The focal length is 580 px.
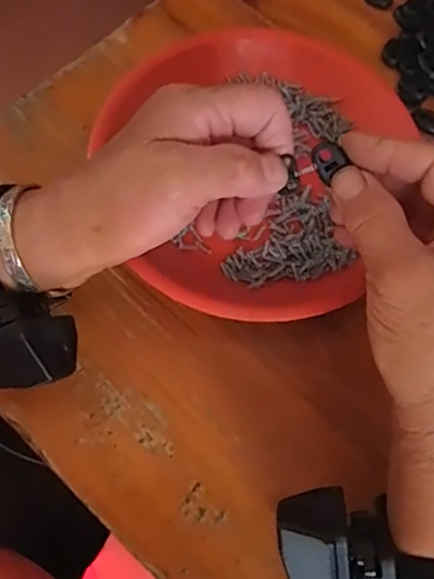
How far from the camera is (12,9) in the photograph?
1506 millimetres

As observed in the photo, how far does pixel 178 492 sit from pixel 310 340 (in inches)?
4.27

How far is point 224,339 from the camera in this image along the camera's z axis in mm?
331

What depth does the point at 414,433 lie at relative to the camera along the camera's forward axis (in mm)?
221

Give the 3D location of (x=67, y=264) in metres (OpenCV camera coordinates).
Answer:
(-0.065, -0.011, 0.256)

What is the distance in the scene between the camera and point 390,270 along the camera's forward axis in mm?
220

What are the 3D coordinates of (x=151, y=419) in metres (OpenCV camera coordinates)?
(-0.035, 0.070, 0.313)

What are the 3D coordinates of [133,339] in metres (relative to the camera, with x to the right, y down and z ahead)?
(-0.047, 0.028, 0.329)

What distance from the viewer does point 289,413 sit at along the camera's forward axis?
1.038 feet

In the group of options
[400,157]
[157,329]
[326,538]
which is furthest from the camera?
[157,329]

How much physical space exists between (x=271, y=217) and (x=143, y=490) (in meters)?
0.172

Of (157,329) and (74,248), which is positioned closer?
(74,248)

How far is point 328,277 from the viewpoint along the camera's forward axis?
327 millimetres

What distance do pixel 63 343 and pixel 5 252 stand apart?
0.154 feet

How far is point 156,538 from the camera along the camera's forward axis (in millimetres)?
294

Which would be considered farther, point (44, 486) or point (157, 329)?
point (44, 486)

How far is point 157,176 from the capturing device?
229mm

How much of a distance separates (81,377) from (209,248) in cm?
10.4

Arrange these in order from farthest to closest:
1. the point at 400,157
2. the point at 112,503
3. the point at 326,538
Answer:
1. the point at 112,503
2. the point at 400,157
3. the point at 326,538

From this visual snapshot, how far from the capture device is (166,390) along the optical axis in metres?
0.320

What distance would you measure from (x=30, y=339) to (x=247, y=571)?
0.157 metres

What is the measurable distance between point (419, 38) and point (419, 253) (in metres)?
0.244

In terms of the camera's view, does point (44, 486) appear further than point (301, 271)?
Yes
